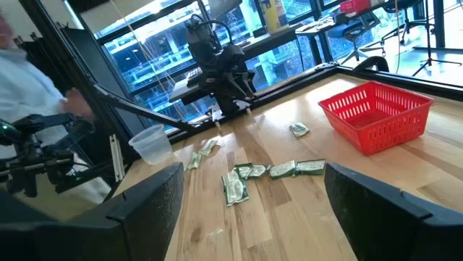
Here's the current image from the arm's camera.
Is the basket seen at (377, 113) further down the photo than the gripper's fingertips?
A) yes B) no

B)

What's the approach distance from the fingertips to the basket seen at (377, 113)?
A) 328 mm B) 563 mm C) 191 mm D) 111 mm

A)

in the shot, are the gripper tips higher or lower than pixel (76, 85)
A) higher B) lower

B)

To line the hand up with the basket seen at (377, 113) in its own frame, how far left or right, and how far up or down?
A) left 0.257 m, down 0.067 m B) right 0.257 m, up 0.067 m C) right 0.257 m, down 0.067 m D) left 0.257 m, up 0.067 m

C)

